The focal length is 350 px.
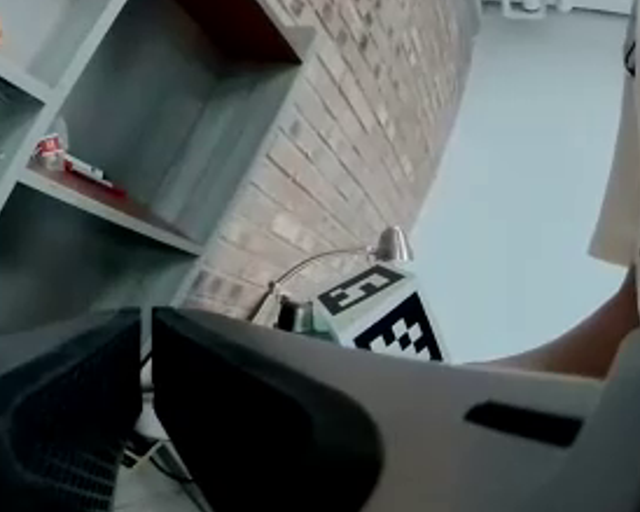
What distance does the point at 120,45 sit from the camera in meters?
0.31

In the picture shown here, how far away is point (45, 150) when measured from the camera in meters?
0.25

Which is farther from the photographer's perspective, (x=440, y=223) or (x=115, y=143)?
(x=440, y=223)

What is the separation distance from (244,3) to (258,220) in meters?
0.45

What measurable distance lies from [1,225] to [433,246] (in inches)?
66.21

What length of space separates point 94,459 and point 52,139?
303 mm

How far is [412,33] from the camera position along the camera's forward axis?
101.8cm

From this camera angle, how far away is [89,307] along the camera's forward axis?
1.504ft

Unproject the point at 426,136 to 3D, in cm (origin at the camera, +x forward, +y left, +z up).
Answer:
(143.5, -43.6, 43.6)

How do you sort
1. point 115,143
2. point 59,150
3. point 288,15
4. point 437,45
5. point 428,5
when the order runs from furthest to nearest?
1. point 437,45
2. point 428,5
3. point 288,15
4. point 115,143
5. point 59,150

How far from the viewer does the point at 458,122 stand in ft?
5.85

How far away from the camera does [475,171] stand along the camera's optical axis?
5.698ft

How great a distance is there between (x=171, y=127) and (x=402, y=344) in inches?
15.27

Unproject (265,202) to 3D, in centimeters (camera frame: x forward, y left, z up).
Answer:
(70.8, 10.4, 10.4)

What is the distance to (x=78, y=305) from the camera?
1.446 ft

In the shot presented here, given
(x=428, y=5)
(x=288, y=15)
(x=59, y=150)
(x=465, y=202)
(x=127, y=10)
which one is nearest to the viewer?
(x=59, y=150)

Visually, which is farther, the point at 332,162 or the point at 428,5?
the point at 428,5

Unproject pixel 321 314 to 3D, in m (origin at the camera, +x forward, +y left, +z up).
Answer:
(0.249, -0.001, -0.038)

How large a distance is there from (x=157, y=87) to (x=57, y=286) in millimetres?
312

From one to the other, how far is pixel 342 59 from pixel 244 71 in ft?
1.22

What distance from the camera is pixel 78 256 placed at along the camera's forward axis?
0.40 metres

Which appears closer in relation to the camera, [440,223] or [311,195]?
[311,195]

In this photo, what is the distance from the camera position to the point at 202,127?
45.7cm
